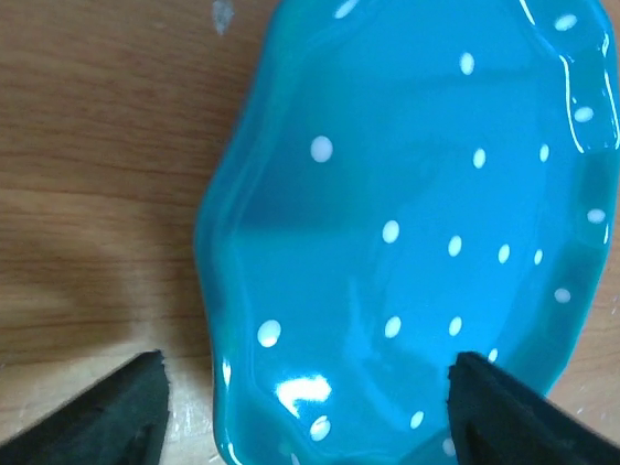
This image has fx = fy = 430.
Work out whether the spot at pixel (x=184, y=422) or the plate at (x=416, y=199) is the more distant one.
plate at (x=416, y=199)
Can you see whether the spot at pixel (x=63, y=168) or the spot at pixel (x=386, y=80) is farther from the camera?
spot at pixel (x=386, y=80)
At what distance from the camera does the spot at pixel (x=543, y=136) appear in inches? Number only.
6.9
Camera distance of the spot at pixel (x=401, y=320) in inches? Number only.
5.8
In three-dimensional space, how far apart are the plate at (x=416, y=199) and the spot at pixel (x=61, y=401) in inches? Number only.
4.4
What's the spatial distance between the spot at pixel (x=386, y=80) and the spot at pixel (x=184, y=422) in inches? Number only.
4.3
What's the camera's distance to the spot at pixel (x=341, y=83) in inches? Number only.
4.4
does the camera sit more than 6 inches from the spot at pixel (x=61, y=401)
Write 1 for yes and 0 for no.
0
